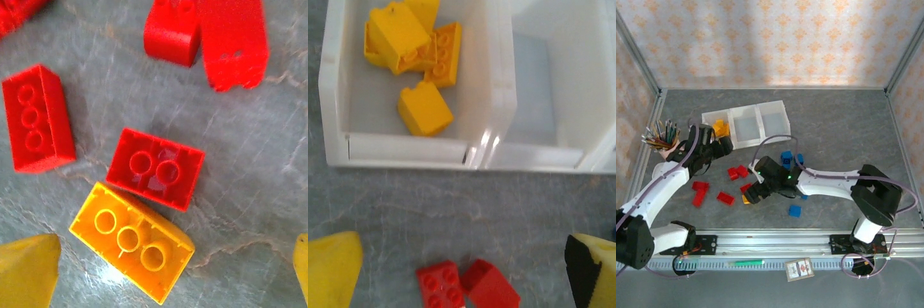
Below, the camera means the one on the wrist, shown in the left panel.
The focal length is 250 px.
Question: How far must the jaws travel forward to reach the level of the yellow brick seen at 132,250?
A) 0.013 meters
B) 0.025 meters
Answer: B)

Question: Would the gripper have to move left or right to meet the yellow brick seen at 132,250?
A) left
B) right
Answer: A)

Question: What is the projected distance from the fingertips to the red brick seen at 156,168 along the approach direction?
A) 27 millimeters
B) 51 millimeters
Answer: B)

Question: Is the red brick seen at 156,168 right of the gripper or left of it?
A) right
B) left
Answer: B)

